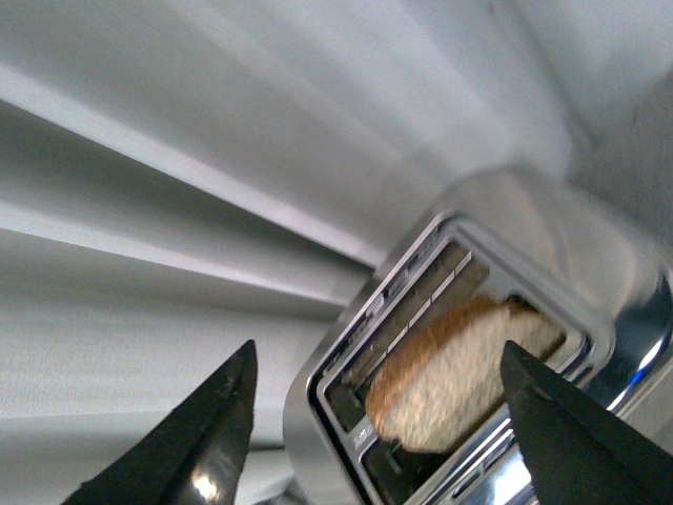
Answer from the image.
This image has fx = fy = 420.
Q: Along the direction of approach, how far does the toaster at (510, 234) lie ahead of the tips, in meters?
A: 0.130 m
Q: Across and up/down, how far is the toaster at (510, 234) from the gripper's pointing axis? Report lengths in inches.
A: right by 3.4 in and down by 1.3 in
